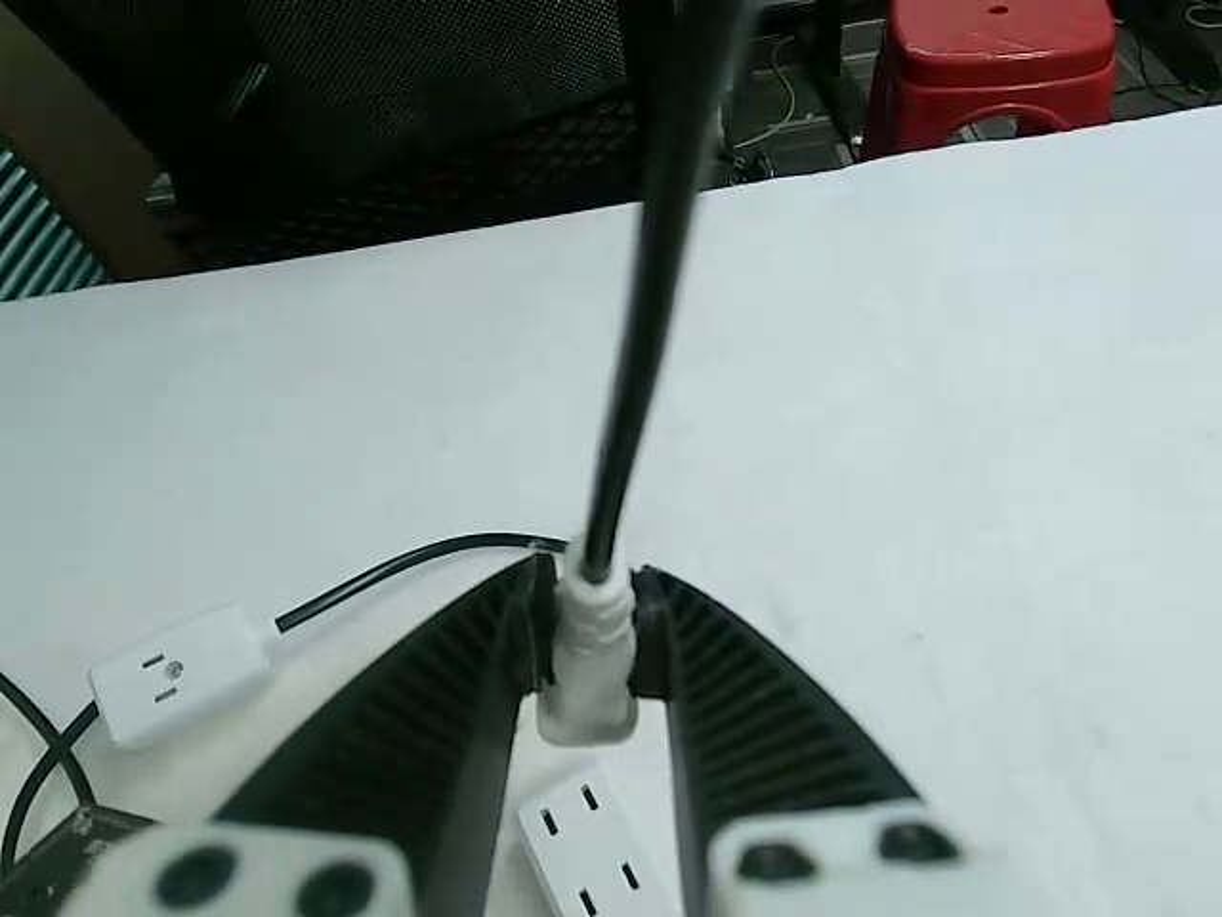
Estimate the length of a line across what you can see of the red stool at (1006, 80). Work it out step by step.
Actual size ≈ 20.5 cm
Endpoints: (873, 80), (1114, 80)
Size in pixels = 1114 - 873 = 241 px
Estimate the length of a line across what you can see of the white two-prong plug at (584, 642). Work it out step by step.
Actual size ≈ 1.2 cm
Endpoints: (552, 642), (634, 642)
Size in pixels = 634 - 552 = 82 px
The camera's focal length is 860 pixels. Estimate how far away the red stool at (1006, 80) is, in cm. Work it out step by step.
Depth = focal length · actual size / size in pixels = 860 · 20.5 / 241 = 73.2 cm
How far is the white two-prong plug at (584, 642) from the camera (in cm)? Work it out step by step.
Depth = focal length · actual size / size in pixels = 860 · 1.2 / 82 = 12.6 cm
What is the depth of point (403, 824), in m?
0.08
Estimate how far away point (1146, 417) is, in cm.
31.2
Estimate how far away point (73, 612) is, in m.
0.33
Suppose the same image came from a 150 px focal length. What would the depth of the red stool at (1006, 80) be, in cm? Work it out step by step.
Depth = focal length · actual size / size in pixels = 150 · 20.5 / 241 = 12.8 cm
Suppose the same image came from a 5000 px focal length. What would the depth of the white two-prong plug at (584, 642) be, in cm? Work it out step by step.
Depth = focal length · actual size / size in pixels = 5000 · 1.2 / 82 = 73.2 cm
